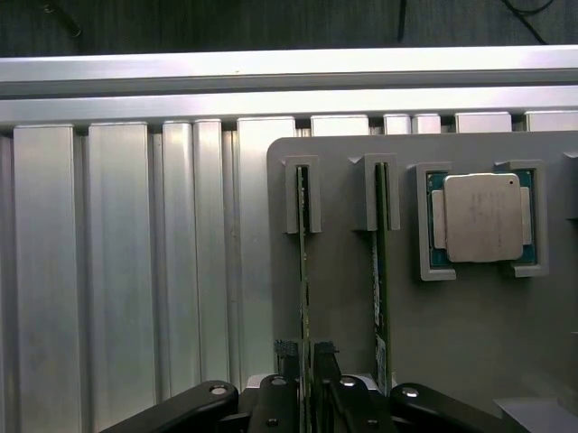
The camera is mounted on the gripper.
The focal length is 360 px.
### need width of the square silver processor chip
About 38 millimeters across.

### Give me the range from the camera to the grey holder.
Somewhere near 184 millimeters.

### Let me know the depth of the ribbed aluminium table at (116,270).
Somewhere near 187 millimeters.

